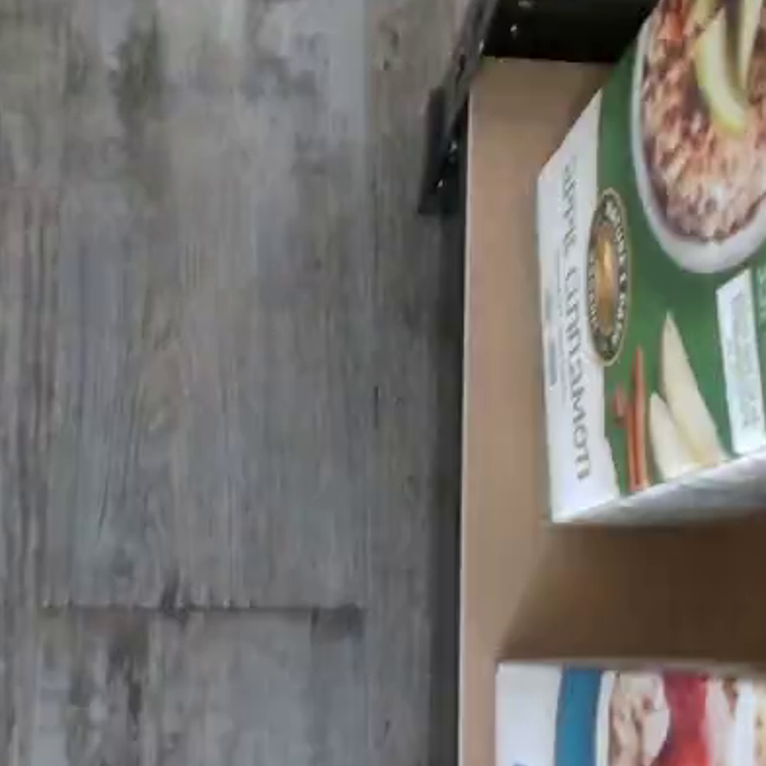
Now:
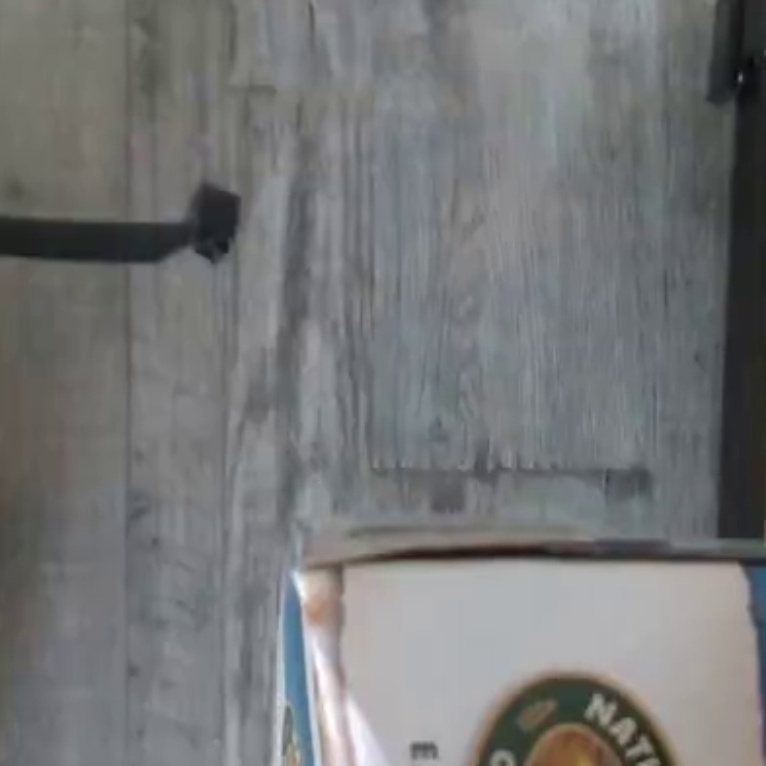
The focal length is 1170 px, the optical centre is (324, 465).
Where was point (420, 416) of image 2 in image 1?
[99, 544]
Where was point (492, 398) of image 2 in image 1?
[184, 525]
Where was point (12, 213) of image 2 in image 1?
out of view
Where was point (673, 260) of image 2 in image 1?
[385, 377]
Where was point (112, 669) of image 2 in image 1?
out of view
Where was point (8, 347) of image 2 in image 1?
out of view
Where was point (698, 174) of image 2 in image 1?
[410, 288]
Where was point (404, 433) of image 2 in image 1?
[81, 565]
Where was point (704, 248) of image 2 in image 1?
[418, 365]
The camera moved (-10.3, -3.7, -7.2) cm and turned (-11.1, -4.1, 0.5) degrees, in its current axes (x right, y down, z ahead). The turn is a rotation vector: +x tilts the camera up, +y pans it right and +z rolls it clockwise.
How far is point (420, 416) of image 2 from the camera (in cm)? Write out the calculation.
Same point in image 1: (99, 544)
Lens distortion: small
With the camera's turn undone = (99, 544) rotated by (11.1, 4.1, -0.5) degrees = (184, 318)
Shift in x = 184 − 420 = -236 px
Pixels from centre = 184 − 324 = -140 px
Depth = (focal length × move right − pixels from centre × move ahead) / shift = (1170 × (-10.3) − (-140) × (-7.2)) / (-236) = (-12051 − 1008) / (-236) = -13059 / (-236) = 55.3 cm
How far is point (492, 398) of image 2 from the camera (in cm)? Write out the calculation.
Same point in image 1: (184, 525)
Lens distortion: small
With the camera's turn undone = (184, 525) rotated by (11.1, 4.1, -0.5) degrees = (267, 298)
Shift in x = 267 − 492 = -225 px
Pixels from centre = 267 − 324 = -57 px
Depth = (focal length × move right − pixels from centre × move ahead) / shift = (1170 × (-10.3) − (-57) × (-7.2)) / (-225) = (-12051 − 410.4) / (-225) = -12461.4 / (-225) = 55.4 cm
